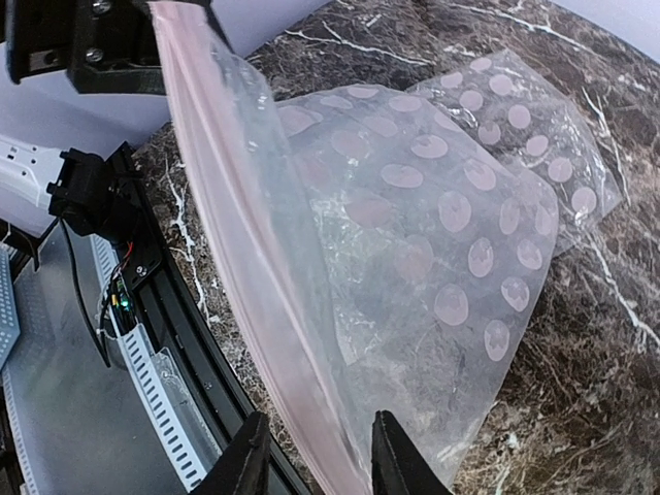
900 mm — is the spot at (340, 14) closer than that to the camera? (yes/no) yes
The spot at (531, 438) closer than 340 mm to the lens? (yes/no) yes
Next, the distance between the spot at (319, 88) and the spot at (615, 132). That's roughly 389 mm.
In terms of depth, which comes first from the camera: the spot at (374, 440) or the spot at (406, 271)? Closer: the spot at (374, 440)
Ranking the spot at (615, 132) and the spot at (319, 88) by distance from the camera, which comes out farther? The spot at (319, 88), it's more distant.
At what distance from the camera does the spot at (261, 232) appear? Somewhere near 84 mm.
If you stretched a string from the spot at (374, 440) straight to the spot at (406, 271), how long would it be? Somewhere around 235 mm.
